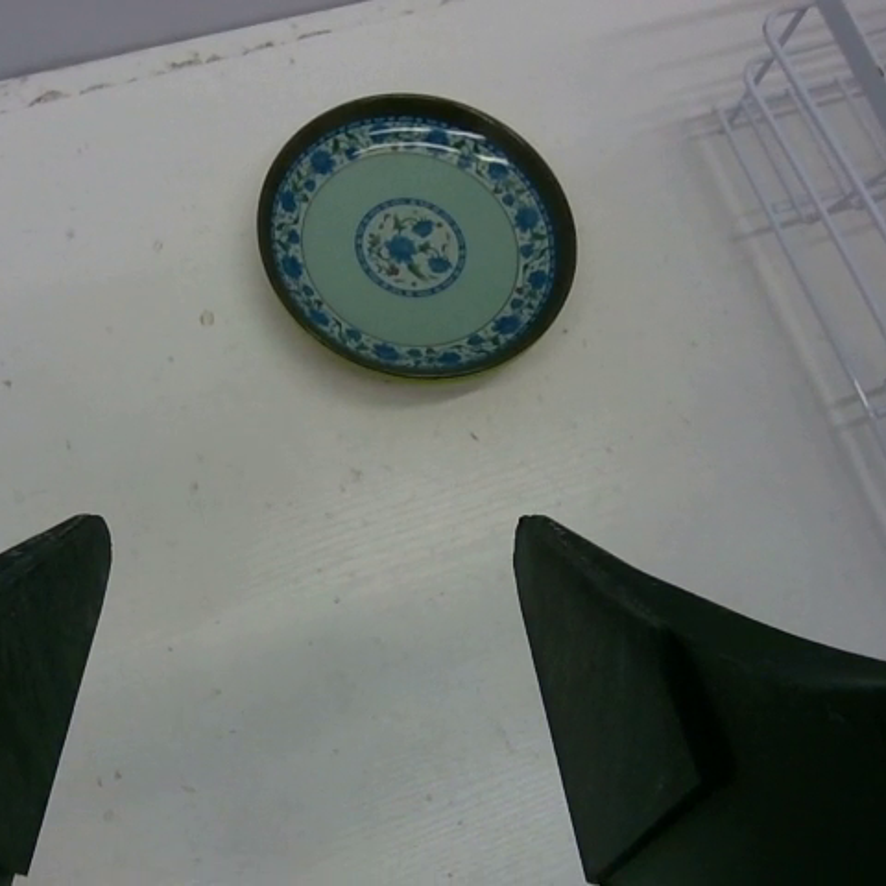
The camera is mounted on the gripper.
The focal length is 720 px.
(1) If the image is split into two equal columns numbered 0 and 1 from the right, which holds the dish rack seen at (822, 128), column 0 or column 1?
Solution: column 0
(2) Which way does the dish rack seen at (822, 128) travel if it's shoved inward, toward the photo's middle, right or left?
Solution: left
